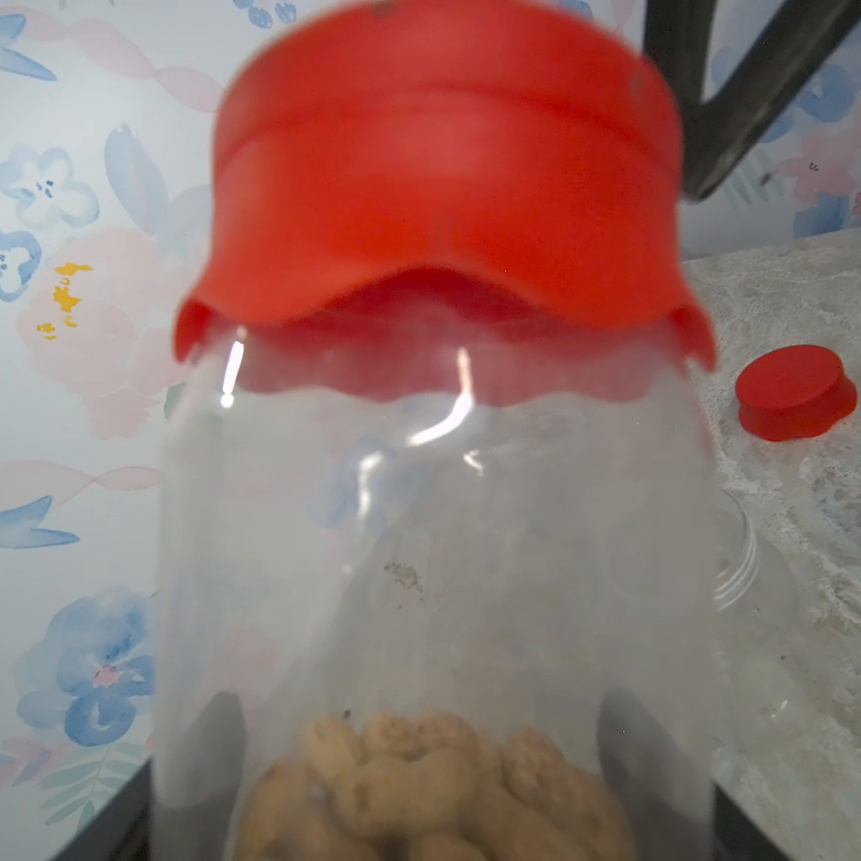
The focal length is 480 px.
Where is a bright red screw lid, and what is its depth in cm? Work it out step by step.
Position in the image: (796, 392)
Endpoints: (790, 347), (802, 438)
Size in pixels = √((802 - 790)² + (438 - 347)²) = 92 px
True size ≈ 6.7 cm
Depth = focal length · true size / size in pixels = 480 · 6.7 / 92 = 35.0 cm
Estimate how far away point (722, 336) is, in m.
0.469
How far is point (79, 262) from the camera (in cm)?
44.9
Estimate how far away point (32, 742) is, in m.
0.472
